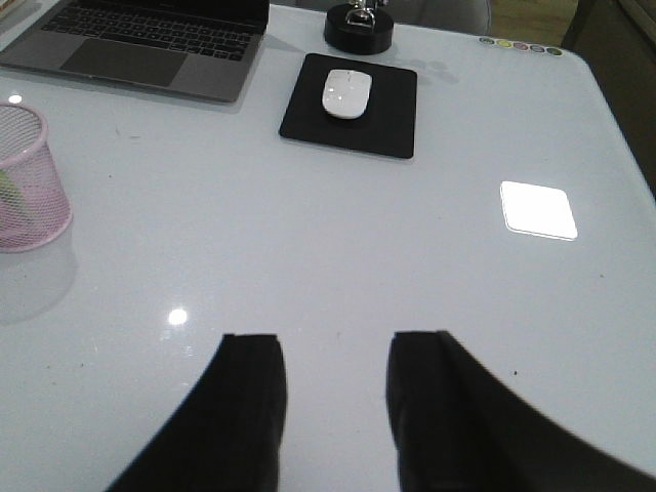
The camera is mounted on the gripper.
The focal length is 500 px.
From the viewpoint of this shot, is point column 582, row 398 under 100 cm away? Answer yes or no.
yes

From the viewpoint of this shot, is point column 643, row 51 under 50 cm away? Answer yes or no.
no

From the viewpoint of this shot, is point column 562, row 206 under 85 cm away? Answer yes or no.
yes

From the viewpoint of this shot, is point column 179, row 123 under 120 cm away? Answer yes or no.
yes

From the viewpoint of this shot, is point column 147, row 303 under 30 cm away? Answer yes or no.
no

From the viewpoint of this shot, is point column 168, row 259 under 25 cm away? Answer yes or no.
no

